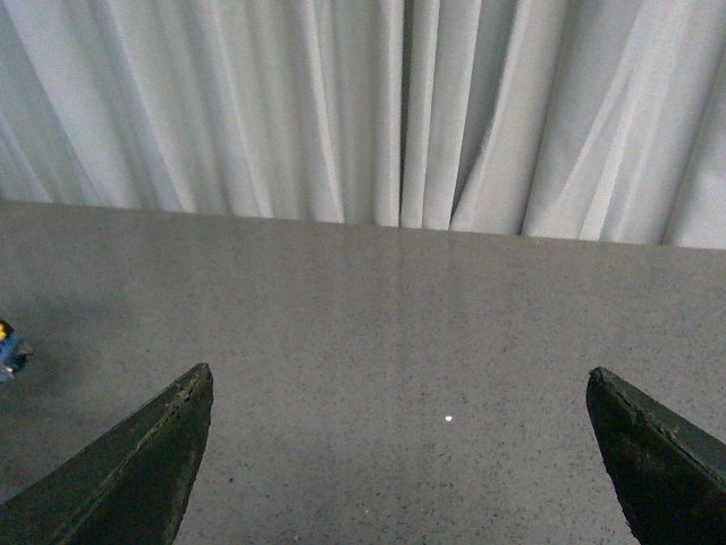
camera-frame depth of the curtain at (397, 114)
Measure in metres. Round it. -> 0.59 m
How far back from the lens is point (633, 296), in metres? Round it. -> 0.53 m
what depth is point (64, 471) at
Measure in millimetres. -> 66 mm
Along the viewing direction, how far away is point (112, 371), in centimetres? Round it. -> 44 cm
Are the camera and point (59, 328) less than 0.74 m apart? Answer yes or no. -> Yes
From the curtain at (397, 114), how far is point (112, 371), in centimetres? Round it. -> 45 cm
